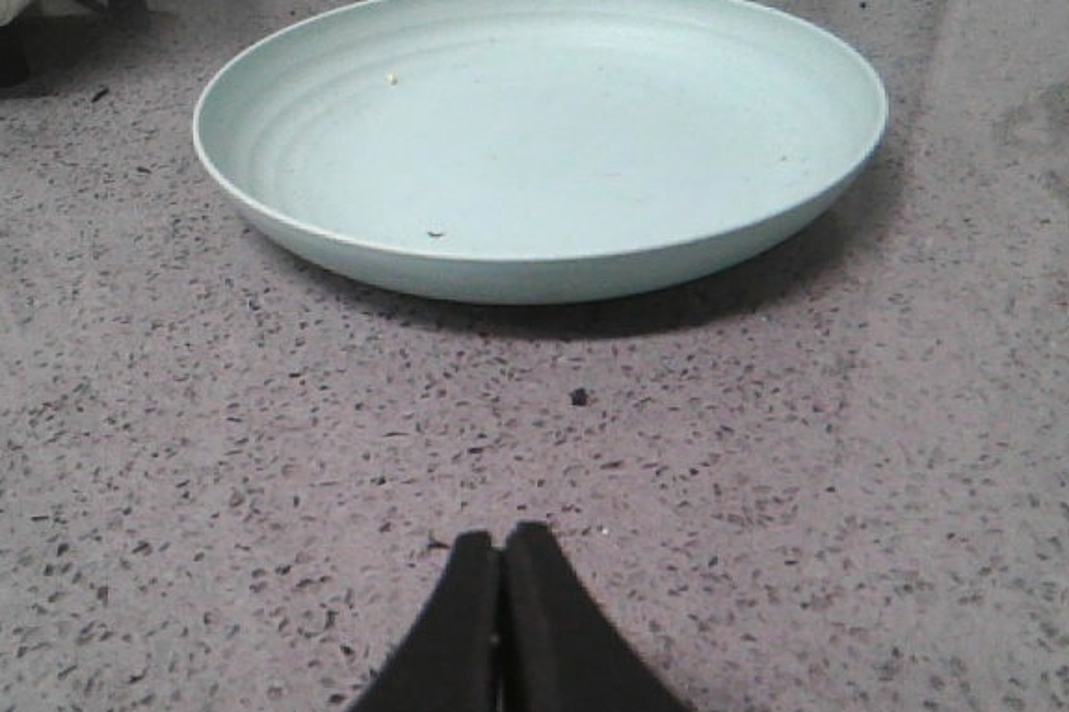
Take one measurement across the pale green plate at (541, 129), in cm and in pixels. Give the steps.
Real size ≈ 18.4 cm
Edge pixels: (194, 141), (880, 141)
Size in the image = 880 - 194 = 686 px
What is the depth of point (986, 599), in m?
0.158
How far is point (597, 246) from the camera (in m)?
0.247
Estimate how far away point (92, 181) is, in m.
0.294
